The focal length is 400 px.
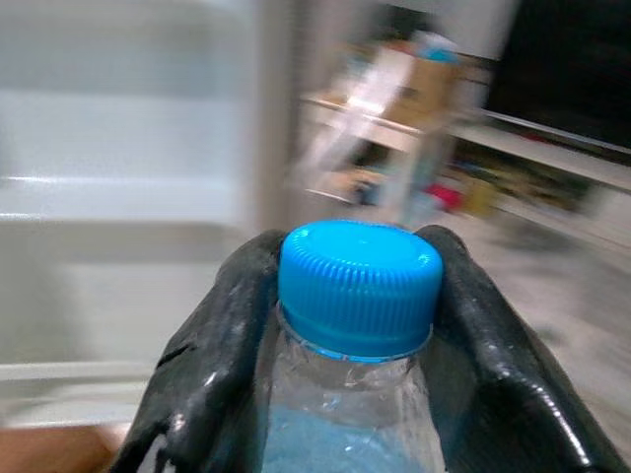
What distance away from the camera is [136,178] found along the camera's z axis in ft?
1.45

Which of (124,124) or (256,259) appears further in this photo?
(124,124)

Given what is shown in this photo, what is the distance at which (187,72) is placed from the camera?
388 millimetres

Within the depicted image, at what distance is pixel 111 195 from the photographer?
1.437 feet

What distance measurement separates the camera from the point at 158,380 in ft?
0.19

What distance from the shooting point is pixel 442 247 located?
3.23 inches

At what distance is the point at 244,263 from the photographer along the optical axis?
76mm

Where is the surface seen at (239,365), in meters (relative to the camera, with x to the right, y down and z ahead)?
(-0.011, 0.019, 0.057)

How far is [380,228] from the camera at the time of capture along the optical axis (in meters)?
0.08

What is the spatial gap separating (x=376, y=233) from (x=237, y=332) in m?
0.03

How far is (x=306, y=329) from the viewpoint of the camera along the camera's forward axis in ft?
0.23

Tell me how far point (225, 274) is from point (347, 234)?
0.079ft

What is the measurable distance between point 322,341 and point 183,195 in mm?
406

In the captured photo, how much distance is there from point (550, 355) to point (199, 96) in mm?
402

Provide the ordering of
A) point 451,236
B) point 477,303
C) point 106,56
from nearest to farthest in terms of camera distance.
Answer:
1. point 477,303
2. point 451,236
3. point 106,56

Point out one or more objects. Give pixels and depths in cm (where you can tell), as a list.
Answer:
- ribbed blue cap (360, 286): 6.5 cm
- clear bottle (345, 434)

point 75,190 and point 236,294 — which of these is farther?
point 75,190

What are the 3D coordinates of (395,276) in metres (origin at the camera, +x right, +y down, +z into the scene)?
(0.013, 0.007, 0.065)
